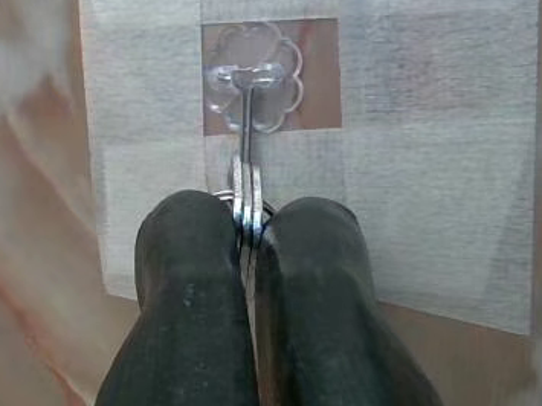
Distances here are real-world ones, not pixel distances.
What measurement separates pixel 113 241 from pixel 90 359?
0.135ft

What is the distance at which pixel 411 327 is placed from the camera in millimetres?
134

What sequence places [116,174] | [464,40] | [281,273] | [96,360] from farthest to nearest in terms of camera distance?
[96,360]
[116,174]
[464,40]
[281,273]

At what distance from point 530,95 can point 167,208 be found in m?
0.067

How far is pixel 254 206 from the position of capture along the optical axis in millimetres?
113

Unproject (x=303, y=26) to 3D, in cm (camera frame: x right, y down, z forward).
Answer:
(0.6, -3.6, 12.9)

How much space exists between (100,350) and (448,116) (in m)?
0.116

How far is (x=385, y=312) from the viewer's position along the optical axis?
13.5 cm

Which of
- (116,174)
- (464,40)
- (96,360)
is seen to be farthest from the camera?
(96,360)

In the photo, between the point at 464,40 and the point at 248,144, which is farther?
the point at 248,144

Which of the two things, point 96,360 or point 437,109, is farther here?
point 96,360

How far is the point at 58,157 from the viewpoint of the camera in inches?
6.54

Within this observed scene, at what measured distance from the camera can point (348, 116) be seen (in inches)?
5.07

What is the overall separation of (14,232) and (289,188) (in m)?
0.093

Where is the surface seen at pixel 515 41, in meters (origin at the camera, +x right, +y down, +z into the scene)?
(0.043, -0.028, 0.114)

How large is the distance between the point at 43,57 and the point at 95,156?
0.099 feet

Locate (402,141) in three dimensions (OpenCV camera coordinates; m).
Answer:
(0.026, -0.012, 0.126)

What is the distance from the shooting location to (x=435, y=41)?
11.9 cm

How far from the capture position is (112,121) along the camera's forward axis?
0.507ft

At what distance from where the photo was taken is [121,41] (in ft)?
0.485

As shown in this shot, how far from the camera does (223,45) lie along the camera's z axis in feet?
0.449

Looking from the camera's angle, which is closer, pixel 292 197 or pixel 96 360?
pixel 292 197

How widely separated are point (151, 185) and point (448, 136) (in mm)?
71
